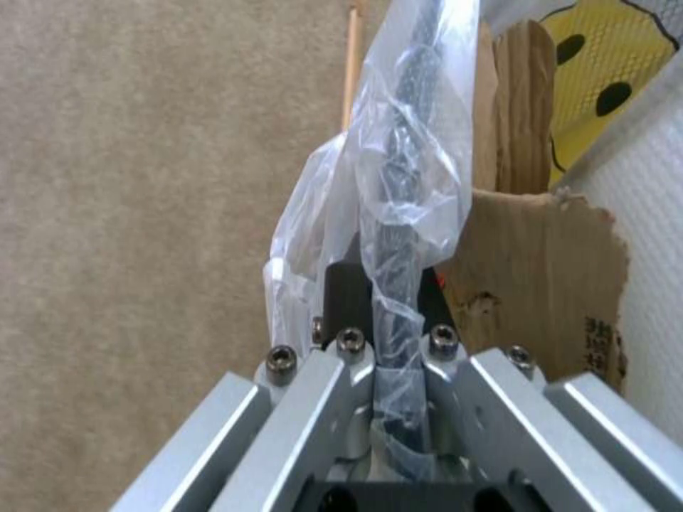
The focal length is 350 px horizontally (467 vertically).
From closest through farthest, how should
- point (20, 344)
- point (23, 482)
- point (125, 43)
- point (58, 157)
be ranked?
point (23, 482) → point (20, 344) → point (58, 157) → point (125, 43)

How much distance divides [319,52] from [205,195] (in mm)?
222

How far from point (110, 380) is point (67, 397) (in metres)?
0.04

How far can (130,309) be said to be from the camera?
1.130 ft

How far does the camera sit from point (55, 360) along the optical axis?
32.0 cm

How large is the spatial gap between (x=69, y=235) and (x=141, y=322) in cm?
10.6

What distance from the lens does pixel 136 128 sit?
0.40 metres

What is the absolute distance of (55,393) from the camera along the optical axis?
0.31 m

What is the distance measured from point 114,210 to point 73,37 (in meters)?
0.20

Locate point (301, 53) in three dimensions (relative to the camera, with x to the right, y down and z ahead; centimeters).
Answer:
(-5.4, -21.2, 47.5)

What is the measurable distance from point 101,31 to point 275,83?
22.2cm

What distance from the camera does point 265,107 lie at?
1.446 ft

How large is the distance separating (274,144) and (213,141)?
0.237 ft

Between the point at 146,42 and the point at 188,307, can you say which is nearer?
the point at 188,307

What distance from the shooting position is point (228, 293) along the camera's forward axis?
14.38 inches

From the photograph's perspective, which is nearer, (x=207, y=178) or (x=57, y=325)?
(x=57, y=325)

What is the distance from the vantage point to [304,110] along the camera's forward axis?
0.45 metres

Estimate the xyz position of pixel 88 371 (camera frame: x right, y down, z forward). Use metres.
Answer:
(-0.237, 0.079, 0.322)

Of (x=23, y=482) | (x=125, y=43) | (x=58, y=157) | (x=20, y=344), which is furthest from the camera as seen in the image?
(x=125, y=43)

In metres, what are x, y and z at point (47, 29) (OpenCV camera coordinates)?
(-0.360, -0.212, 0.422)

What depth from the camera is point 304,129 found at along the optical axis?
0.44m

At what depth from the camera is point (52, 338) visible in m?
0.33

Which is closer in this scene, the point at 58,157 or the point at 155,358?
the point at 155,358
